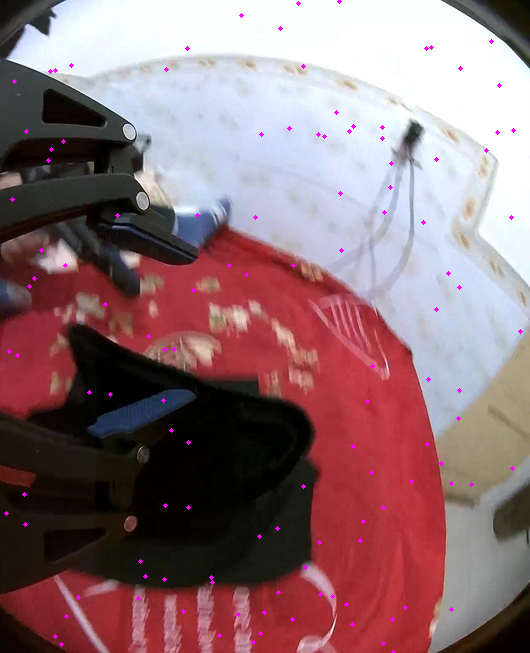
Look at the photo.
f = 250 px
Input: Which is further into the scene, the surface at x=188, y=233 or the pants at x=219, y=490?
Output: the surface at x=188, y=233
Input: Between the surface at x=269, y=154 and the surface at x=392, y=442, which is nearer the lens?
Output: the surface at x=392, y=442
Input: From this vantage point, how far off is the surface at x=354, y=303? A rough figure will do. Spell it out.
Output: fifty-seven centimetres
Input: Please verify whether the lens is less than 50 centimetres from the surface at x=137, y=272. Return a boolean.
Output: true
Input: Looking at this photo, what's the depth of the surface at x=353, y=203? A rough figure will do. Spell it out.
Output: fifty-three centimetres
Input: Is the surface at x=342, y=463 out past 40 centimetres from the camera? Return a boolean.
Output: false
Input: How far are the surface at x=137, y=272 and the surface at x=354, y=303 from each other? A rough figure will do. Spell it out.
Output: forty-eight centimetres
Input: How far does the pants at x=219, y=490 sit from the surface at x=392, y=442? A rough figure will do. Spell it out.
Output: twenty-four centimetres
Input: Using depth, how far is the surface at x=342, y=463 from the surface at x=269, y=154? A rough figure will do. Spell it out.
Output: sixty-six centimetres
